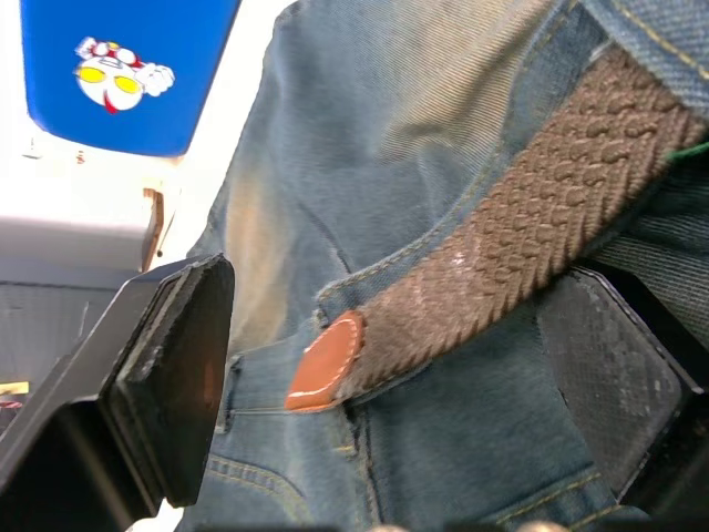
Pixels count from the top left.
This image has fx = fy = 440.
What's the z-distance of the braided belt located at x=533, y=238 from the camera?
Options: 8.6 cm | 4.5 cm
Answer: 8.6 cm
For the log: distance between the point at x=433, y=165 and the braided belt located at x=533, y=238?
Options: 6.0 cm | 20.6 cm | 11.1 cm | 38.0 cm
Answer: 6.0 cm
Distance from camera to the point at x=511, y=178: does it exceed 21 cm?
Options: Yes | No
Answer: No
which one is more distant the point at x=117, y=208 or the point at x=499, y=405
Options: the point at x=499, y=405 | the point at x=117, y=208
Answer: the point at x=117, y=208
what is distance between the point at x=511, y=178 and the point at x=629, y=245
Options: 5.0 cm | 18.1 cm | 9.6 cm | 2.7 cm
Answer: 2.7 cm
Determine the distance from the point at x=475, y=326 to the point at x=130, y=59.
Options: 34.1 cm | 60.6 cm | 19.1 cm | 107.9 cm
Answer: 60.6 cm
